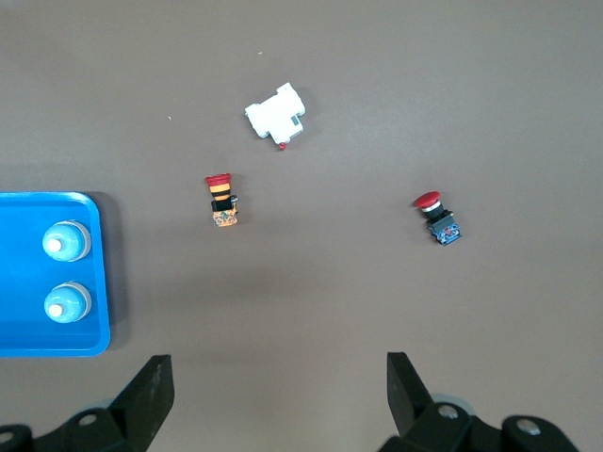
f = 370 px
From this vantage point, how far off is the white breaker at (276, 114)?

About 514 mm from the camera.

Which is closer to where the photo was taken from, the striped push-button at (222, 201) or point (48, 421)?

It looks like the striped push-button at (222, 201) is nearer.

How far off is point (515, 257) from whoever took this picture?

About 575 mm from the camera.

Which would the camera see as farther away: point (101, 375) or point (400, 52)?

It's point (101, 375).

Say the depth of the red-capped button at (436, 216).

544 mm, roughly.

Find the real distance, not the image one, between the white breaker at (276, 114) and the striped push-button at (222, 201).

It comes to 148 mm.

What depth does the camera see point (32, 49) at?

Estimated at 539 mm.

